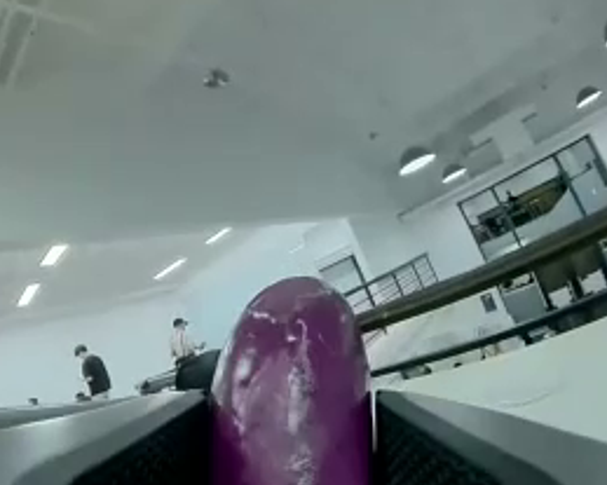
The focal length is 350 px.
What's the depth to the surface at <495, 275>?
108.0 centimetres
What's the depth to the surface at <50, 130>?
261.8 centimetres
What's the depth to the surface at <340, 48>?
403.2 centimetres
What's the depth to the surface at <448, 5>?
384.8 centimetres
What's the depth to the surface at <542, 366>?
82.4 centimetres
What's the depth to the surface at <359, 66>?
451.5 centimetres
